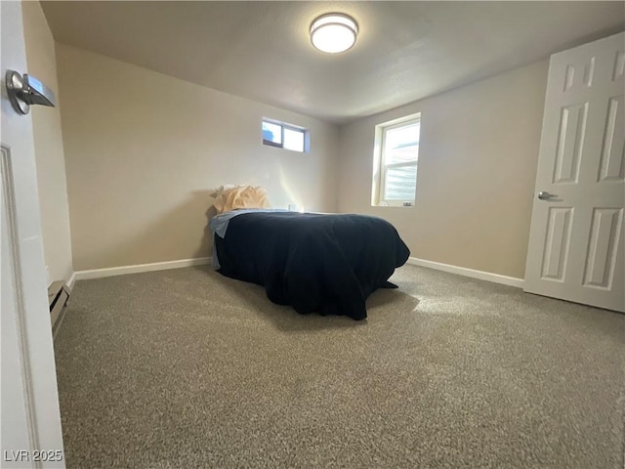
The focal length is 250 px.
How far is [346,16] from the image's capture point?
179cm

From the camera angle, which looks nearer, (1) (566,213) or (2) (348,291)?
(2) (348,291)

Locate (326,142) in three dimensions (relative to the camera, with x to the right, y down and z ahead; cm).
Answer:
(24, -155, 416)

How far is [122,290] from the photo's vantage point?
2117 mm

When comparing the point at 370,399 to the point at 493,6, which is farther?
the point at 493,6

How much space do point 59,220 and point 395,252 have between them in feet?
9.16

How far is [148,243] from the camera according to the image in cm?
276

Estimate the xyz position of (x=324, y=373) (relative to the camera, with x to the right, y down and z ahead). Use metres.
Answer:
(0.05, 0.62, 1.11)

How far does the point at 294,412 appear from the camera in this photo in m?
0.90

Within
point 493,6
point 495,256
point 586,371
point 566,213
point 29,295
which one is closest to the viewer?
point 29,295

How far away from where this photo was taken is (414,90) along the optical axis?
288 cm

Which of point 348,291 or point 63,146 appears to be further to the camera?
point 63,146

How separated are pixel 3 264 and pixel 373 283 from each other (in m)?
1.89

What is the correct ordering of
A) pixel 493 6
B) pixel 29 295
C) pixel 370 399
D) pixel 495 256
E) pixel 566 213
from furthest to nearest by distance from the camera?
pixel 495 256
pixel 566 213
pixel 493 6
pixel 370 399
pixel 29 295

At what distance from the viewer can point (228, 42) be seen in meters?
2.13

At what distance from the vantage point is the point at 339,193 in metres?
4.38

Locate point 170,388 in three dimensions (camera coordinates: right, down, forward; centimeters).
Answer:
(-58, 63, 101)

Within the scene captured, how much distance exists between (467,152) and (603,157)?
1.05m

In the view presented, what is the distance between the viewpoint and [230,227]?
8.45 ft

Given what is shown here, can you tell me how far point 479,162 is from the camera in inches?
106

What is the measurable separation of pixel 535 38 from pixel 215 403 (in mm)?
3249

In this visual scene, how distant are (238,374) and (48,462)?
26.4 inches

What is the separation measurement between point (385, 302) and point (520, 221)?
1.70 meters
